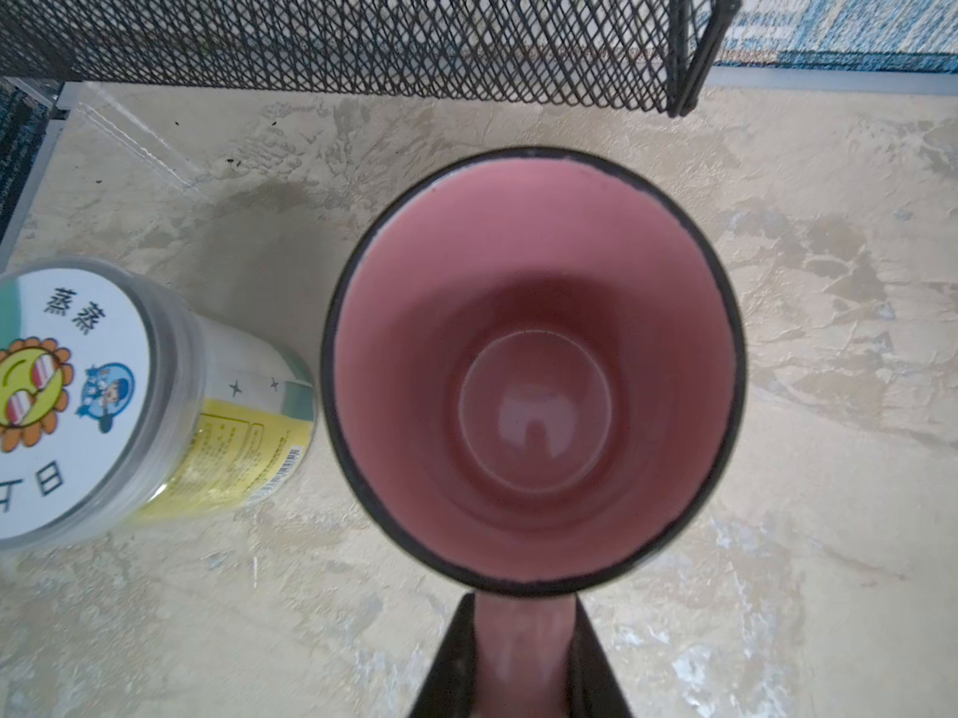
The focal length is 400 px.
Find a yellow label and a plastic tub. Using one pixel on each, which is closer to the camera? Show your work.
Yellow label: at (250, 444), depth ≈ 15.6 cm
Plastic tub: at (142, 414), depth ≈ 11.5 cm
Compare the depths: 11.5 < 15.6
Answer: plastic tub
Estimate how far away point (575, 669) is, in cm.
6.5
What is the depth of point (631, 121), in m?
0.233
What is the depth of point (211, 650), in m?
0.177
